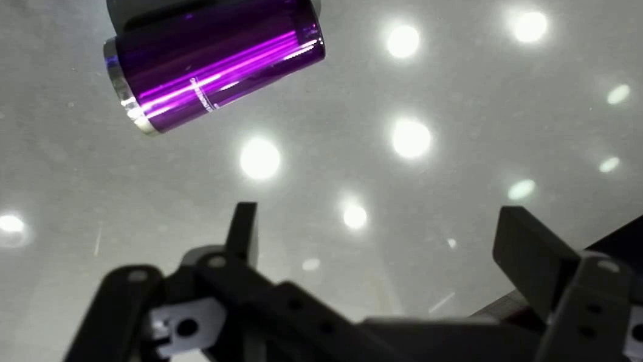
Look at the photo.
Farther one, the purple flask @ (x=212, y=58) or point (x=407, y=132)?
point (x=407, y=132)

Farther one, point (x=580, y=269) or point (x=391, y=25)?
point (x=391, y=25)

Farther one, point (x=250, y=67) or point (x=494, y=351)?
point (x=250, y=67)

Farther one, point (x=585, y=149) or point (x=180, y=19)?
point (x=585, y=149)

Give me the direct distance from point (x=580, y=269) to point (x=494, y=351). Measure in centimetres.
about 4.9 cm

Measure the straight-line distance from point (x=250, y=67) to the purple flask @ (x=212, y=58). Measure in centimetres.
about 2.9 cm

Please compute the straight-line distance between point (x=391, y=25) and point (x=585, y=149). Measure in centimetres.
about 36.7 cm

